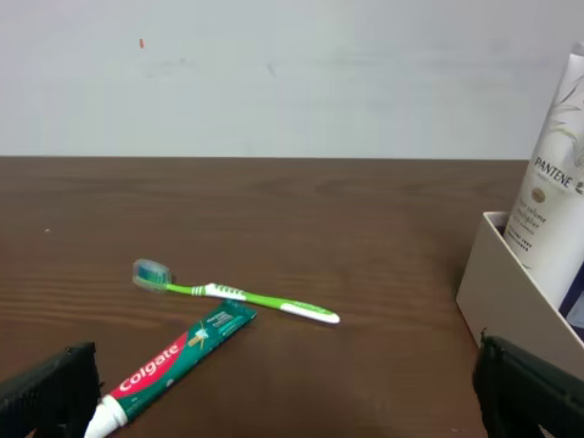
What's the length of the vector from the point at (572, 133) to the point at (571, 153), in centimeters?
1.2 cm
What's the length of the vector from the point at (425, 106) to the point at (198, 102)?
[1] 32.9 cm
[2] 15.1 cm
[1] 32.9 cm
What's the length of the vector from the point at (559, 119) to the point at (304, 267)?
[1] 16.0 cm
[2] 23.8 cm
[2] 23.8 cm
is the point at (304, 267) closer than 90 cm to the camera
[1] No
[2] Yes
[2] Yes
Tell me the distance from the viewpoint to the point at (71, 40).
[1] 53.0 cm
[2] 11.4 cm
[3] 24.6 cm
[1] 53.0 cm
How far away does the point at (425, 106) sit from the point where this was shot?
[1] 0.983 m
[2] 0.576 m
[2] 0.576 m
